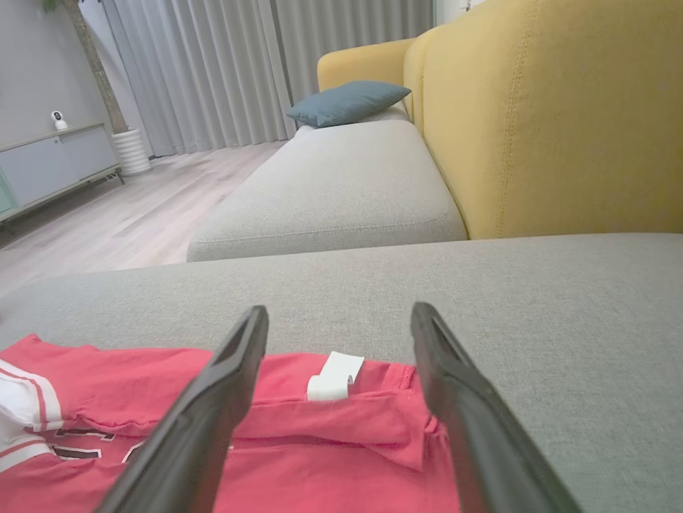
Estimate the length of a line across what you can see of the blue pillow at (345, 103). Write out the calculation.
True size ~ 53.2 cm
Endpoints: (295, 120), (401, 86)
Size in pixels = sqrt((401 - 295)**2 + (120 - 86)**2) = 111 px
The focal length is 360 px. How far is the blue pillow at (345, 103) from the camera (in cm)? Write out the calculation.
Depth = focal length * true size / size in pixels = 360 * 53.2 / 111 = 172.5 cm
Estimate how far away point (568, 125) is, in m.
0.467
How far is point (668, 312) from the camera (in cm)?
29.2
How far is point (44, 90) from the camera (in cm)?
259.9
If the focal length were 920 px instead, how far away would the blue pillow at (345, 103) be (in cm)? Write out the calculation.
Depth = focal length * true size / size in pixels = 920 * 53.2 / 111 = 440.9 cm
